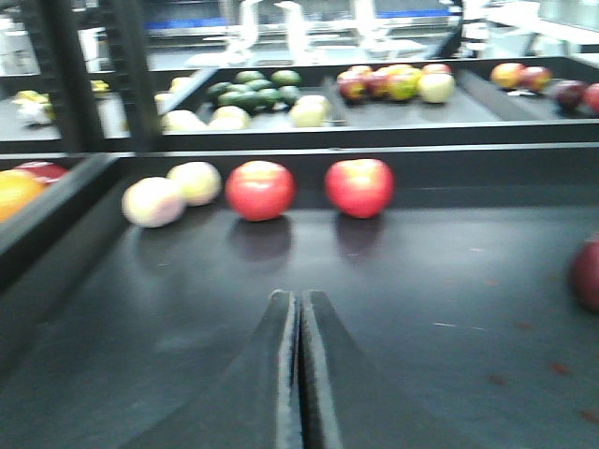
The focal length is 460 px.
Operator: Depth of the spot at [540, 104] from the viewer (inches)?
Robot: 49.8 inches
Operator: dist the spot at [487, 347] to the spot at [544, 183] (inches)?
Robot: 17.9 inches
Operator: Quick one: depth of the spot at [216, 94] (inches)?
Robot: 53.0 inches
